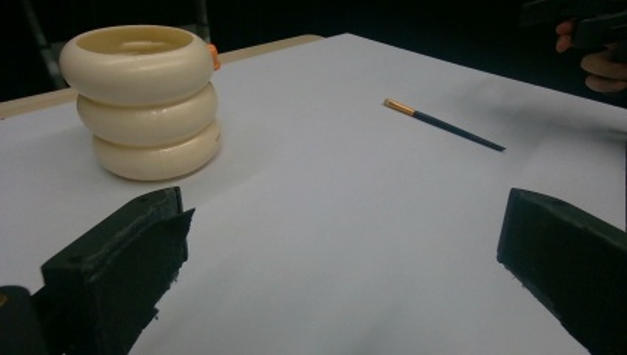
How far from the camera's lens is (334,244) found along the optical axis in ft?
0.751

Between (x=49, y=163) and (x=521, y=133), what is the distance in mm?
491

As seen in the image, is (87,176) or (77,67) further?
(87,176)

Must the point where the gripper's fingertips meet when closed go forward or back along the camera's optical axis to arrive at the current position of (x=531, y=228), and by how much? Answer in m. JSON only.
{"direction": "back", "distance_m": 0.036}

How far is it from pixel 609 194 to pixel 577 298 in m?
0.327

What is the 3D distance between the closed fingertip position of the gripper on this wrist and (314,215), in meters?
0.138

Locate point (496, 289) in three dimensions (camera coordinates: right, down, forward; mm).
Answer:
(121, 74, 211)

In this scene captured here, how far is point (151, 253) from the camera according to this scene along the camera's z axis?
2.72 inches

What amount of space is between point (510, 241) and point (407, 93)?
1.310ft

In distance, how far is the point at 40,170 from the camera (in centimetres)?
26.2

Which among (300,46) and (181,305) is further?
(300,46)

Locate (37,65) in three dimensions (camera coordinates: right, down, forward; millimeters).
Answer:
(-1126, -457, 1300)

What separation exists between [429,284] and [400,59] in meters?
0.461

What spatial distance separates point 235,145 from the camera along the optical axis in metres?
0.315

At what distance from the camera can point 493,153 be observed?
13.66 inches

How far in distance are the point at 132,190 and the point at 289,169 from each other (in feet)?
0.423

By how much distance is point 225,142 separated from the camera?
31.8 centimetres

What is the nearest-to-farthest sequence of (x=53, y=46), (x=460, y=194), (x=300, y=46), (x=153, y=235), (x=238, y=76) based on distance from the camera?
(x=153, y=235), (x=460, y=194), (x=238, y=76), (x=300, y=46), (x=53, y=46)

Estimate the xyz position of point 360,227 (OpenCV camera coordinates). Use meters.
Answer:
(0.035, 0.038, 0.245)

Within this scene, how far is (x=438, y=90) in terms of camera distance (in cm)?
47.0

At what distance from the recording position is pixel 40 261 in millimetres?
198

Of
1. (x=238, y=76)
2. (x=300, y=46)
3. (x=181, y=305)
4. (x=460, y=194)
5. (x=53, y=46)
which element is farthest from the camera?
(x=53, y=46)

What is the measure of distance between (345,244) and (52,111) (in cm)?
33.7

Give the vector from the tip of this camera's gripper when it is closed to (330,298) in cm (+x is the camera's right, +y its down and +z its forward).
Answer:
(0.1, 6.6, 8.2)

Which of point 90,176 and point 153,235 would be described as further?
point 90,176

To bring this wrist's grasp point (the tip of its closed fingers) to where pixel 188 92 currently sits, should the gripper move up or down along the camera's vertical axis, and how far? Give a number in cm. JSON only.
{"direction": "up", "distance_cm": 6.9}

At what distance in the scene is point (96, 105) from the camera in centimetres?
22.1
